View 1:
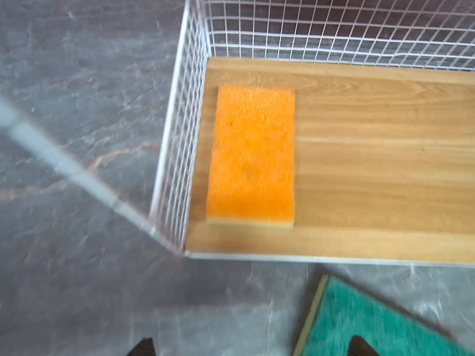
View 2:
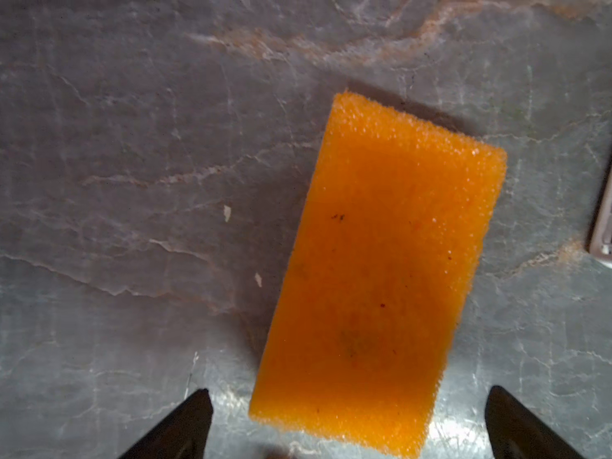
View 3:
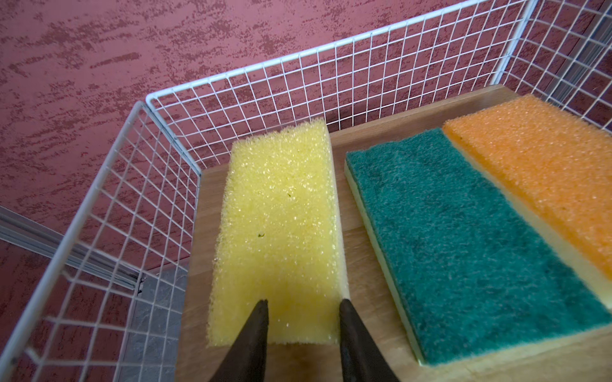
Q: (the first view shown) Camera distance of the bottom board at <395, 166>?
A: The bottom board at <395, 166> sits 22.1 centimetres from the camera.
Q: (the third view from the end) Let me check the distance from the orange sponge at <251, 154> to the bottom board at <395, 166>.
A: As the crow flies, the orange sponge at <251, 154> to the bottom board at <395, 166> is 13.2 centimetres.
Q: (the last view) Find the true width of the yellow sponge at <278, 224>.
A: The yellow sponge at <278, 224> is roughly 6.7 centimetres across.
